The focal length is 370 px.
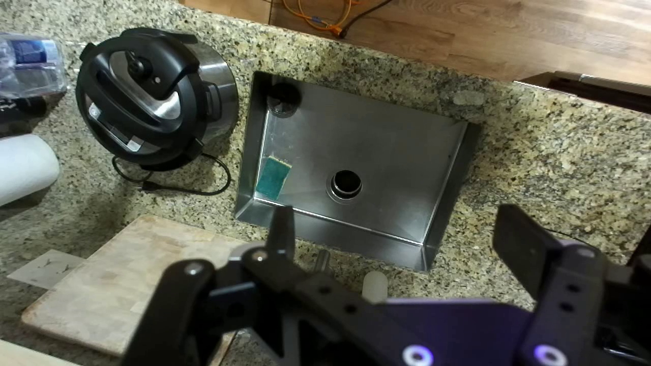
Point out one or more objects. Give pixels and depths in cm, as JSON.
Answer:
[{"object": "pressure cooker", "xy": [148, 96], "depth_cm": 62.2}, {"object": "cutting board", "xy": [117, 284], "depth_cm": 75.9}, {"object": "sink", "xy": [386, 132], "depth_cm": 97.1}]

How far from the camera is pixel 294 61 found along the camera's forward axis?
79.8 centimetres

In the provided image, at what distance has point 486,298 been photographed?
2.984 feet

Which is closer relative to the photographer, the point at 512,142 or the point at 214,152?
the point at 512,142

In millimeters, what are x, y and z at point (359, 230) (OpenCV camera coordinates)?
(89, 131, 1045)

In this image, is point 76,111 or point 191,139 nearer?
point 191,139

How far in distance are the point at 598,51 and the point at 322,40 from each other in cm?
125.6

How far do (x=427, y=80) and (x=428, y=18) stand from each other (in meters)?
0.872

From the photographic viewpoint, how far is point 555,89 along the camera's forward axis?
4.591 feet

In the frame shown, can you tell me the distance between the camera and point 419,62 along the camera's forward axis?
761 millimetres

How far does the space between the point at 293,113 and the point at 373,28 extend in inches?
30.14

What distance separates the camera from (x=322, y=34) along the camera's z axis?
1.580m

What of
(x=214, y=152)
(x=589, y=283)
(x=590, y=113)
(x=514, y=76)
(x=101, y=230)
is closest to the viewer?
(x=589, y=283)

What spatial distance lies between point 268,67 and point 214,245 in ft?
1.481

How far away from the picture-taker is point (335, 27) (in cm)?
155.9

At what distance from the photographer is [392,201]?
102.5 centimetres

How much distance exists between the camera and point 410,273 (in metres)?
0.922

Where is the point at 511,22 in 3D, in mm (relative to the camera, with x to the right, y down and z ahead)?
(711, -623, 1443)
